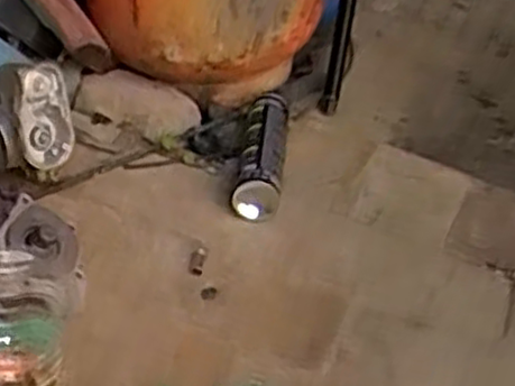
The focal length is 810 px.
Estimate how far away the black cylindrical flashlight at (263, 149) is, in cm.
93.9
